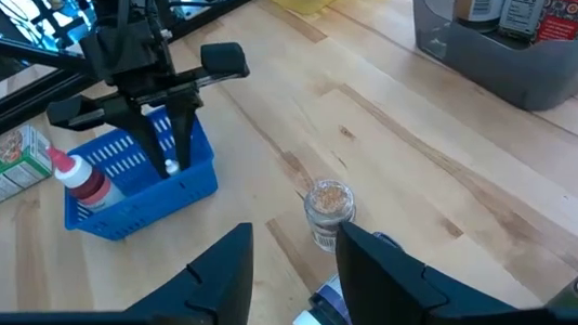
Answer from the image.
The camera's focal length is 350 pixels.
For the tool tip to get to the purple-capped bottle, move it 3 cm to the right, 12 cm down and 10 cm forward.
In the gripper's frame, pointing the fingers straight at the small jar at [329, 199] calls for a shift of 4 cm to the right and 5 cm down.
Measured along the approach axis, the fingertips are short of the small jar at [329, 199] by 15 cm.
